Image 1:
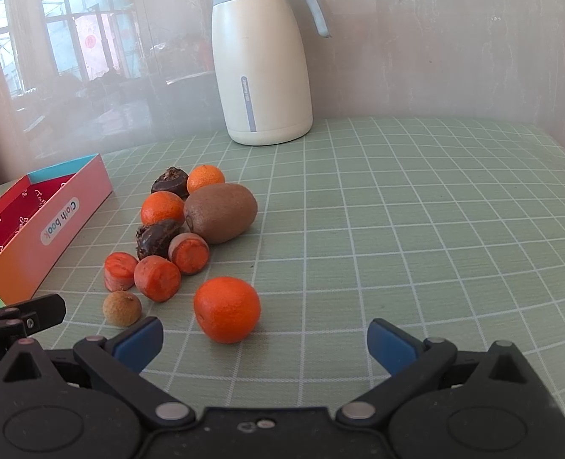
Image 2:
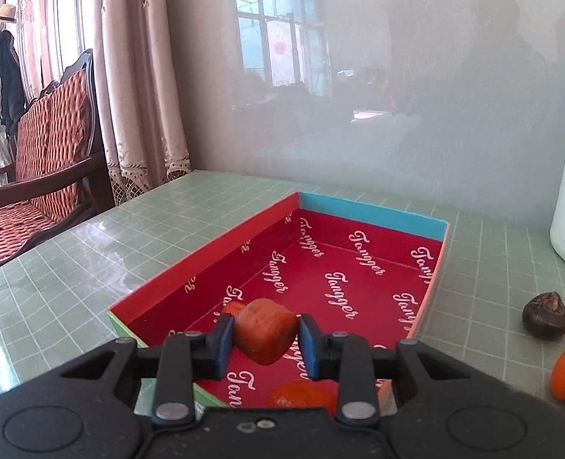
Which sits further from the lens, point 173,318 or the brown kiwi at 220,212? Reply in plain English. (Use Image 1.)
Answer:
Farther: the brown kiwi at 220,212
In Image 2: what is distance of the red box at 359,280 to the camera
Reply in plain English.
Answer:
Looks like 28.1 cm.
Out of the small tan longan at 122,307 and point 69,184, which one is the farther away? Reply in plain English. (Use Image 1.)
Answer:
Looks like point 69,184.
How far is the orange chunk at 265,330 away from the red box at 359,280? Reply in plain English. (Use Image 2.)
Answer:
18.2 cm or so.
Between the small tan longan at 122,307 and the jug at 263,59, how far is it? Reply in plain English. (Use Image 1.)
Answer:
About 32.4 cm, straight-line.
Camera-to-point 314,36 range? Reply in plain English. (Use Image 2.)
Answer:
Somewhere near 45.1 cm.
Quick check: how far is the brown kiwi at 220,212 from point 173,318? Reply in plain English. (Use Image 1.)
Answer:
Close to 8.5 cm.
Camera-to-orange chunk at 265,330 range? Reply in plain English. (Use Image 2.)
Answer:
11.6 cm, roughly.
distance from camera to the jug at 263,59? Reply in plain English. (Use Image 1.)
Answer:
Around 35.5 cm.
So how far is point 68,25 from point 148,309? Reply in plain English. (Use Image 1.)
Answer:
About 59.6 cm.
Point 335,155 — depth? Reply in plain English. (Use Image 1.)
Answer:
Around 36.8 cm.
